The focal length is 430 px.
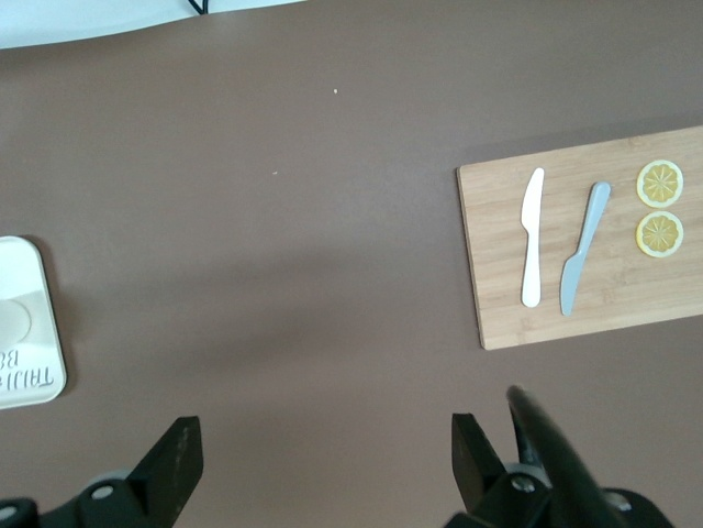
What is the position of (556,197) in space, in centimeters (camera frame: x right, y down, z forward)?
(25.4, -8.6, 53.2)

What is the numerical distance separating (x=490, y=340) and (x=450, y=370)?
6.5 centimetres

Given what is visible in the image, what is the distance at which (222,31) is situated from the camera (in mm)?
524

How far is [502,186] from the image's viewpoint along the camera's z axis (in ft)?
1.74

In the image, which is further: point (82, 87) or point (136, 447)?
point (136, 447)

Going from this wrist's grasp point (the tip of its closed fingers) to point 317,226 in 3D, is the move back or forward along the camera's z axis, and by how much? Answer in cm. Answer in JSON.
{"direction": "forward", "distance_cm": 38.3}

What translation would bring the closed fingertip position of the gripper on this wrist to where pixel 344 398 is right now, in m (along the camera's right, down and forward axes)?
(-0.002, 0.118, 0.403)

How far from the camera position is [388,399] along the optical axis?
1.862 feet

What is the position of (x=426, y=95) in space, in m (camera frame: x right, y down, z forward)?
(0.091, -0.214, 0.532)

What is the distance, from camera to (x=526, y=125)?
536mm

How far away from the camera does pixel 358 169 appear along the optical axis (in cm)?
54.0

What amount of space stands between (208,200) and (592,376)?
55.7 centimetres

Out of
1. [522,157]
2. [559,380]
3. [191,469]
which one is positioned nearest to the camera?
[191,469]

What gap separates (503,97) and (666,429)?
49.6cm

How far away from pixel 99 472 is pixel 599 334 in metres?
0.70

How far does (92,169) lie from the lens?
53.9cm

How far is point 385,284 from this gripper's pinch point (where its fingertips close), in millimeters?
395

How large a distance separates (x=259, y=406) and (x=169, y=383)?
12.4 centimetres

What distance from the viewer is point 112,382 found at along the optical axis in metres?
0.56

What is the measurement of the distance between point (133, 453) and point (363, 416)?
1.040 ft

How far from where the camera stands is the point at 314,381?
22.24 inches

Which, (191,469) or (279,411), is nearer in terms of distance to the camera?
(191,469)

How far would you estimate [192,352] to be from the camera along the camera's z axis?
0.56 metres

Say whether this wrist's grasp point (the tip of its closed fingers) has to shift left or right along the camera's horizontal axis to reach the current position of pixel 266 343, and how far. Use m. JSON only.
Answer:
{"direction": "left", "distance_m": 0.105}

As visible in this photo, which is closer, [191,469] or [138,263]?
[191,469]

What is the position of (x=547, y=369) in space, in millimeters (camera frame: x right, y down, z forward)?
(258, 138, 564)

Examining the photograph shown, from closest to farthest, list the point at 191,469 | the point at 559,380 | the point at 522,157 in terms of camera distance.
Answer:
the point at 191,469 → the point at 522,157 → the point at 559,380
